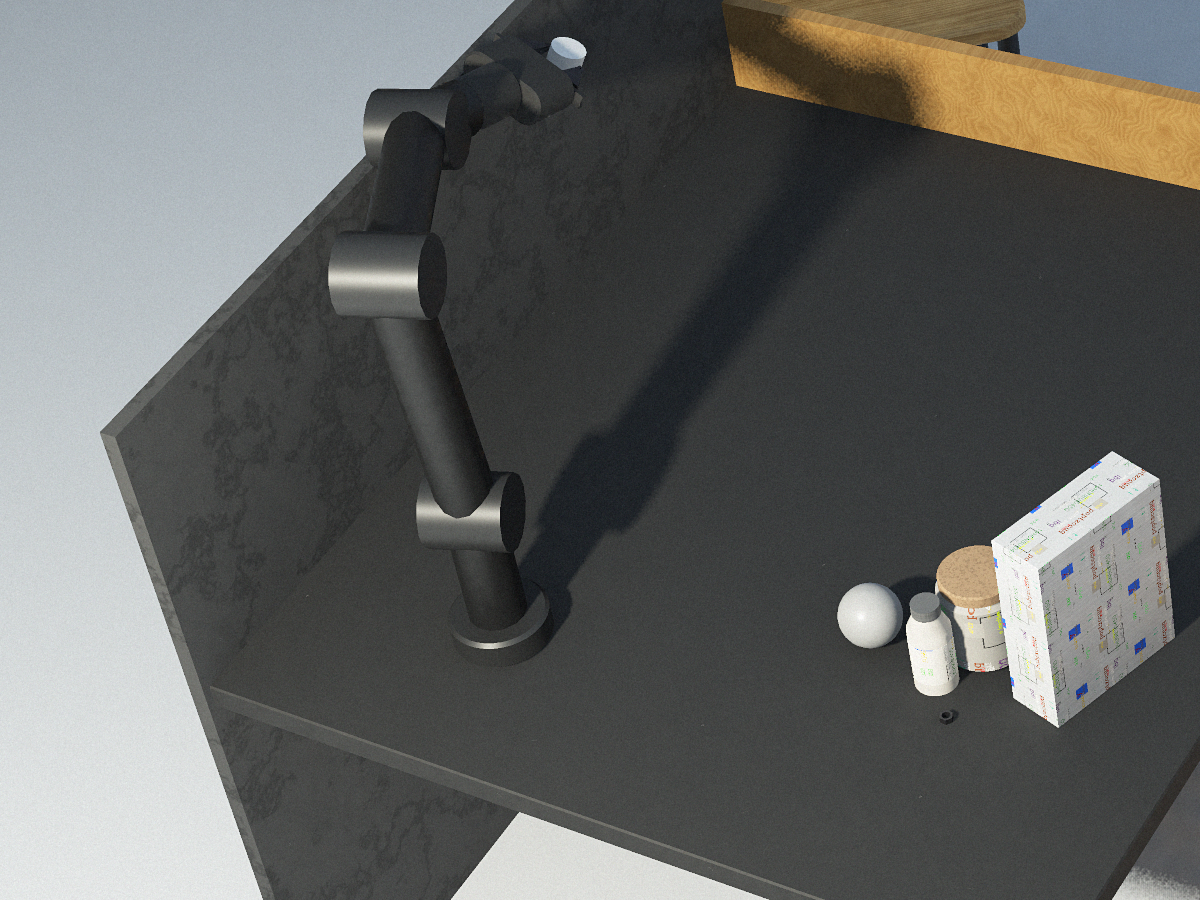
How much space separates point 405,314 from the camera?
348.6cm

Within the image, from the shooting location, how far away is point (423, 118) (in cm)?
377.3

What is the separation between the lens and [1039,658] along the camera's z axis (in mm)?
3594

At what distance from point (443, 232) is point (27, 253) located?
1.654 meters

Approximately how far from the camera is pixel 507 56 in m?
3.930

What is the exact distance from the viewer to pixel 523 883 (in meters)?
4.433

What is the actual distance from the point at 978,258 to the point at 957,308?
0.293ft

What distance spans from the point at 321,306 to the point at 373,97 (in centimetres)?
23.9

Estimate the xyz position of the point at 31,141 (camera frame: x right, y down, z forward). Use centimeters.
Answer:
(-89.2, -48.4, 578.6)

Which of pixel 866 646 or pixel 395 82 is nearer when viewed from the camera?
pixel 866 646

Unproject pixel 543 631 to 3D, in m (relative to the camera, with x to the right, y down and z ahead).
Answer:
(-0.059, 0.189, 3.841)

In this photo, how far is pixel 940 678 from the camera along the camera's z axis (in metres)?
3.687

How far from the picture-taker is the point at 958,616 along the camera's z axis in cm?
366.6

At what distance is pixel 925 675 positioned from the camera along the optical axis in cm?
368.7

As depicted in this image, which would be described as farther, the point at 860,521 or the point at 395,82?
the point at 395,82

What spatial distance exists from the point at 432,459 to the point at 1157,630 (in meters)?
0.743

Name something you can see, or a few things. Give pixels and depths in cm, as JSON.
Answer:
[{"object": "box", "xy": [1084, 588], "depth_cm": 356.4}, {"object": "ball", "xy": [870, 615], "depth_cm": 372.4}]

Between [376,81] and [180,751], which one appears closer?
[180,751]
